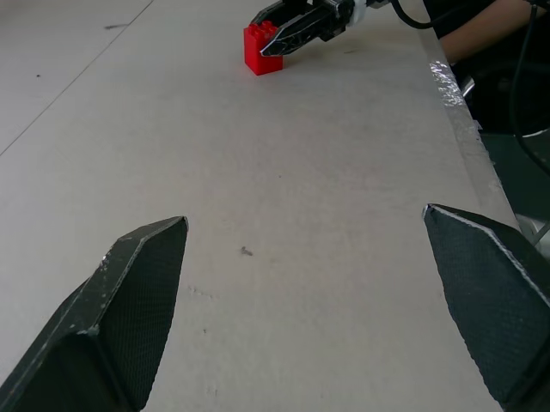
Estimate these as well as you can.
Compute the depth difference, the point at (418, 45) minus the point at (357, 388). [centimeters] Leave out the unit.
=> 23.2
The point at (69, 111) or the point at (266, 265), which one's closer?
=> point at (266, 265)
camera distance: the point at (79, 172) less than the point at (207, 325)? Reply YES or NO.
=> NO
